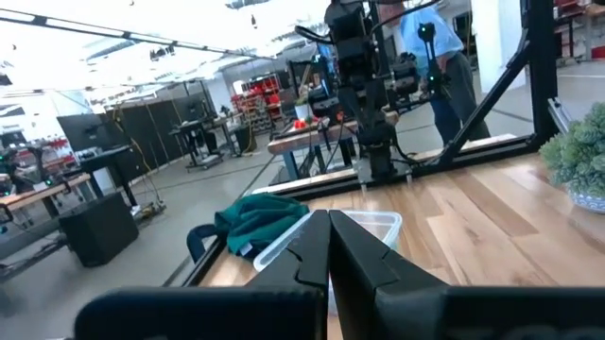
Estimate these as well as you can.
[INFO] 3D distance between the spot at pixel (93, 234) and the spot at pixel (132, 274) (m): 0.71
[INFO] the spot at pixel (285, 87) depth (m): 5.17
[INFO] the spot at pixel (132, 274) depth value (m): 2.51
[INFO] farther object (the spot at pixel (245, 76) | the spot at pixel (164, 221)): spot at pixel (245, 76)
